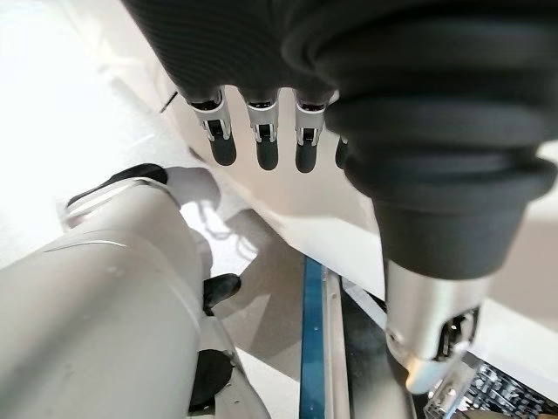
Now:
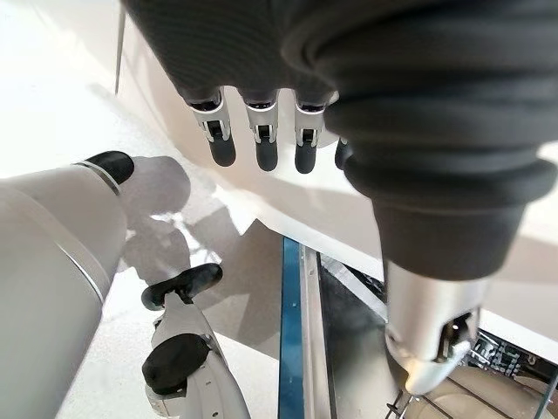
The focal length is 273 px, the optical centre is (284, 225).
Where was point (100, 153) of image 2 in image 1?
[137, 164]
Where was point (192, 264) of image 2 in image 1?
[213, 274]
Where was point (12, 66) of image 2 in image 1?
[61, 75]
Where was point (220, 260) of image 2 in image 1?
[239, 272]
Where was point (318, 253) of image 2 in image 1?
[340, 277]
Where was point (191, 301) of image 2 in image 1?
[211, 312]
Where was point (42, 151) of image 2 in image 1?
[83, 157]
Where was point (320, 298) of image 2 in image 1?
[342, 324]
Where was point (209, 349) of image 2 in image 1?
[232, 366]
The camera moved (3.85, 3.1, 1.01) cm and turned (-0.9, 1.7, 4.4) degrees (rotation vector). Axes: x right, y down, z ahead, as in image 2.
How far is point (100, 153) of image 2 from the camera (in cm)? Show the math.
Match in image 1: (137, 164)
Lens distortion: small
Corrected for the turn = (137, 164) rotated by (0.9, -1.7, -4.4) degrees = (121, 170)
Shift in x = 121 − 100 = 21 px
Pixels from centre = 121 − 284 = -163 px
Depth = (focal length × move right − pixels from centre × move ahead) / shift = (273 × 3.85 − (-163) × 1.01) / 21 = (1051.05 − (-164.63)) / 21 = 1215.68 / 21 = 57.9 cm
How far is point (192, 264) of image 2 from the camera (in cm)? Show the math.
Match in image 1: (213, 274)
Lens distortion: small
Corrected for the turn = (213, 274) rotated by (0.9, -1.7, -4.4) degrees = (208, 276)
Shift in x = 208 − 192 = 16 px
Pixels from centre = 208 − 284 = -76 px
Depth = (focal length × move right − pixels from centre × move ahead) / shift = (273 × 3.85 − (-76) × 1.01) / 16 = (1051.05 − (-76.76)) / 16 = 1127.81 / 16 = 70.5 cm
